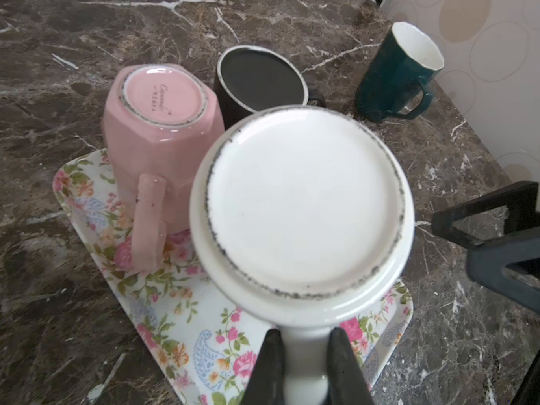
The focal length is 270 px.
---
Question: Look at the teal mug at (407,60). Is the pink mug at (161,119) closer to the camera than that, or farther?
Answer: Closer

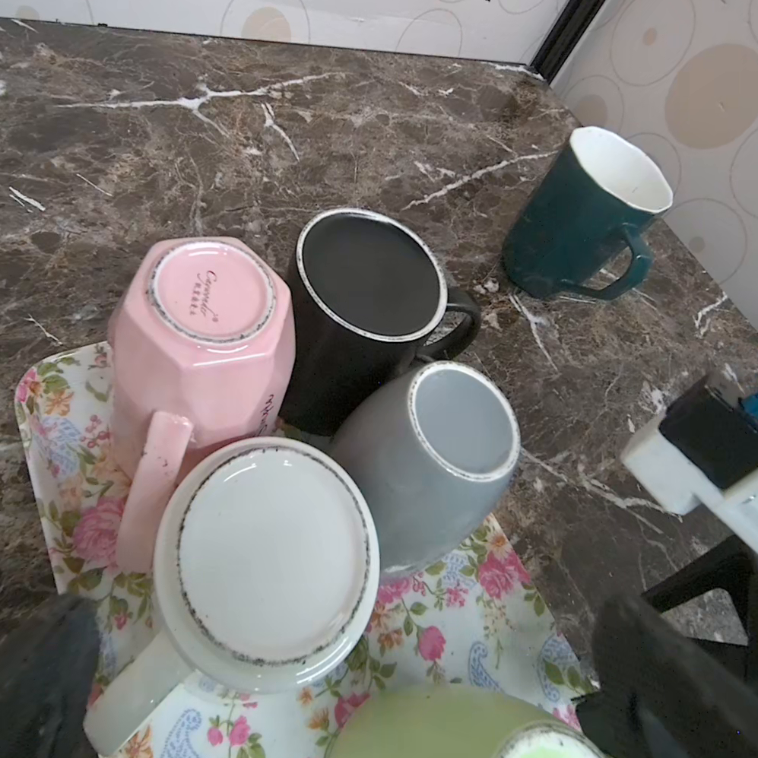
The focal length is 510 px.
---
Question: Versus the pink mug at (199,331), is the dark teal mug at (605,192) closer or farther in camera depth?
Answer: Farther

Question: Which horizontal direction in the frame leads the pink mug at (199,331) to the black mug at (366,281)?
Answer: Right

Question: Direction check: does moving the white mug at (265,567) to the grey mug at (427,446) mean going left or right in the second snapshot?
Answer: Right

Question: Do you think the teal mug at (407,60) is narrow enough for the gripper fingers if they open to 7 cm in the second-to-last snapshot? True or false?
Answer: False

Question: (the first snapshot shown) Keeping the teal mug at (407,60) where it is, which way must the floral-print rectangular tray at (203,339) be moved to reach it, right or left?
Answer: Right

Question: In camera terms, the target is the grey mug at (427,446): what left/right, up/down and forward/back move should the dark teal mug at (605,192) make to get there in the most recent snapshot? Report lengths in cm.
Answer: Left 14.4 cm, down 13.1 cm, back 14.4 cm

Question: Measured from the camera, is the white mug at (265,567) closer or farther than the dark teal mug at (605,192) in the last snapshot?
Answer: Closer

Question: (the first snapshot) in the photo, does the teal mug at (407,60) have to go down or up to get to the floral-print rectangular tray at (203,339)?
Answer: Down

